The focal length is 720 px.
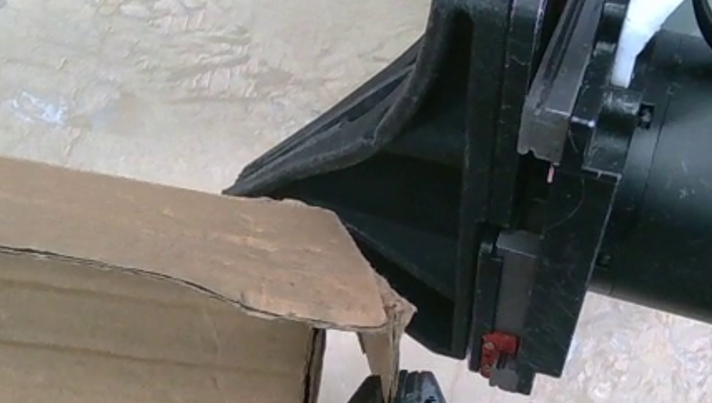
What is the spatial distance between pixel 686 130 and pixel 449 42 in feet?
0.146

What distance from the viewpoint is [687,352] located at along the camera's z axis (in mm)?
394

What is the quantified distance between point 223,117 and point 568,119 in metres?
0.275

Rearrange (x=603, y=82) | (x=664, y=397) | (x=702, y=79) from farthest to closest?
(x=664, y=397)
(x=702, y=79)
(x=603, y=82)

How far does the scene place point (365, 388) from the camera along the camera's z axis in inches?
5.36

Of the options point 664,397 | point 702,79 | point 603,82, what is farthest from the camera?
point 664,397

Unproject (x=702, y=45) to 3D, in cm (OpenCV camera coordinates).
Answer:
(6.5, -2.9, 13.0)

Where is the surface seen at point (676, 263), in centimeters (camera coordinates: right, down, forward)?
(6.0, 1.1, 12.7)

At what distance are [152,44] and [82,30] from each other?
0.099 feet

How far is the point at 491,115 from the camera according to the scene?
4.84 inches

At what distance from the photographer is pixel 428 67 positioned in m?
0.127

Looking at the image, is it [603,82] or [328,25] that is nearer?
[603,82]

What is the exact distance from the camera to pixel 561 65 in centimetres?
10.6

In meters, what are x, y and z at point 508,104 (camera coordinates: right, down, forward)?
(0.026, -0.016, 0.118)

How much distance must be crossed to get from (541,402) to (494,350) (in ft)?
0.749

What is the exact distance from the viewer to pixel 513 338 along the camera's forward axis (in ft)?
0.498

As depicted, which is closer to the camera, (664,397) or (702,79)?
(702,79)

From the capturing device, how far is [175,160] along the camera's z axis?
346mm

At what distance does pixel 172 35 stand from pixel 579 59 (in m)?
0.290

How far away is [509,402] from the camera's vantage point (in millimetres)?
357

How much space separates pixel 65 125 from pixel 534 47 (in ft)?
0.901

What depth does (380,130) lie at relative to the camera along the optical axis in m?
0.148
